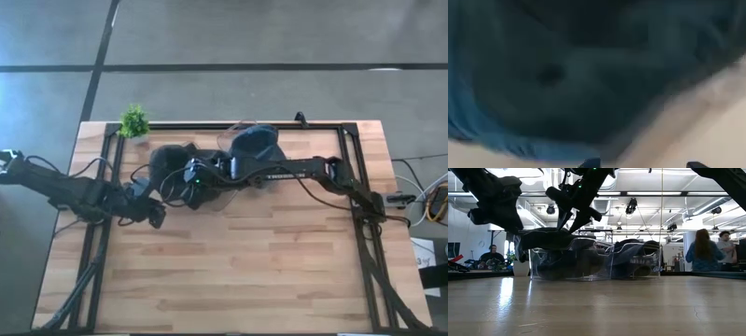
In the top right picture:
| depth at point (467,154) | 8.5 inches |
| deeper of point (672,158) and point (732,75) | point (732,75) |
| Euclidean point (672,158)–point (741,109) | 3.3 inches |
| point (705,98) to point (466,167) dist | 7.6 inches |
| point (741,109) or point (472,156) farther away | point (741,109) |
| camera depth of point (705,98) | 10.8 inches |
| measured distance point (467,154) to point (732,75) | 9.0 inches |
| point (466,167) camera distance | 8.4 inches |
